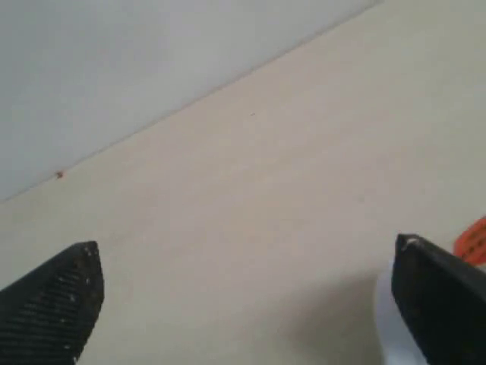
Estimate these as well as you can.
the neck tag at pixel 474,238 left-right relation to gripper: Right
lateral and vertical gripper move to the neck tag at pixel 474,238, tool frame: 11.8 centimetres right, 3.1 centimetres down
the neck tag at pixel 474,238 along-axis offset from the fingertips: 6.7 centimetres
